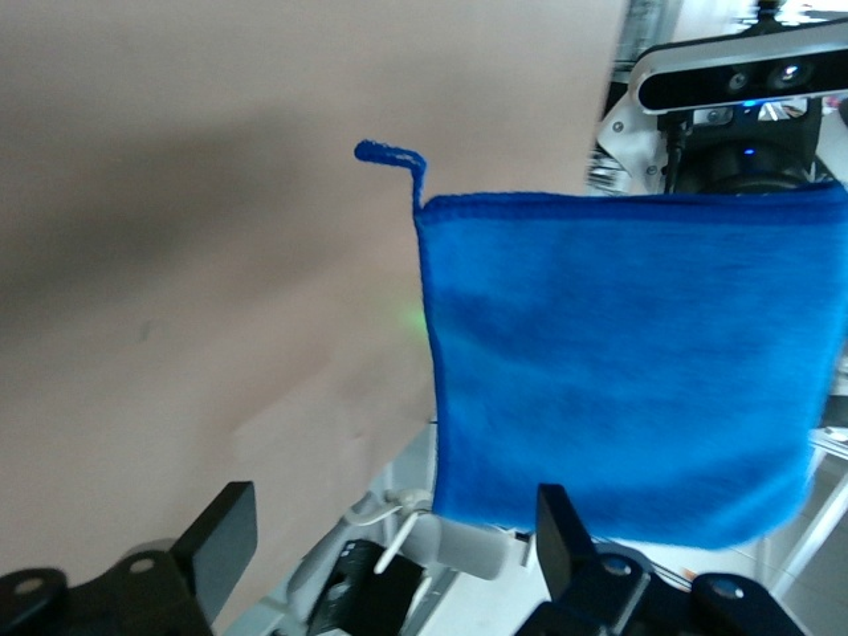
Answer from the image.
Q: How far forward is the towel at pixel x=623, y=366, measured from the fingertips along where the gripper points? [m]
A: 0.043
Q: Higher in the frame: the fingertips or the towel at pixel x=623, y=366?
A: the towel at pixel x=623, y=366
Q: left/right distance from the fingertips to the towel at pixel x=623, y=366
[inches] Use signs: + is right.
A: +3.5
